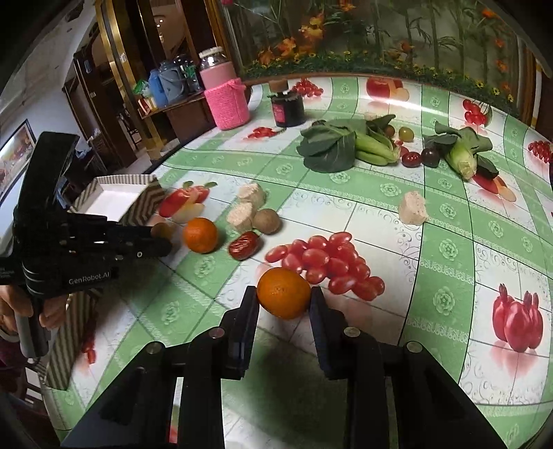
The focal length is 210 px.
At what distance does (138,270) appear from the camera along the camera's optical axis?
0.191 meters

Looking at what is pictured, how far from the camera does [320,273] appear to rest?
6.12 inches

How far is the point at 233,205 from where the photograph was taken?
22.6cm

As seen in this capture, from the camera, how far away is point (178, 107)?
1.180m

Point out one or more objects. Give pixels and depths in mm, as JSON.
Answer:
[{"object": "small orange", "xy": [283, 293], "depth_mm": 104}]

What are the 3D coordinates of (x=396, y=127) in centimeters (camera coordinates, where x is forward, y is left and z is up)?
(29.6, -19.9, 19.2)

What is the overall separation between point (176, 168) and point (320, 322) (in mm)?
353

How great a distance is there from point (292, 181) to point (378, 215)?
0.103 meters

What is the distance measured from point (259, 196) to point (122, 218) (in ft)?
0.553

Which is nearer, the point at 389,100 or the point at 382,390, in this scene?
the point at 382,390

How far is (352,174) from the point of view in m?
0.224

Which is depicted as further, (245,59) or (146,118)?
(146,118)

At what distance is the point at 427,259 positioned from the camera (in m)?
0.142

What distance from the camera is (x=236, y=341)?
75 millimetres

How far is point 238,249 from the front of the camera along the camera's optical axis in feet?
0.553

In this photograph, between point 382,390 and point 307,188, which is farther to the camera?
point 307,188

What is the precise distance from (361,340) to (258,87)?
1.947ft

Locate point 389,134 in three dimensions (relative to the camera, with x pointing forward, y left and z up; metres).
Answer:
(0.264, -0.161, 0.156)
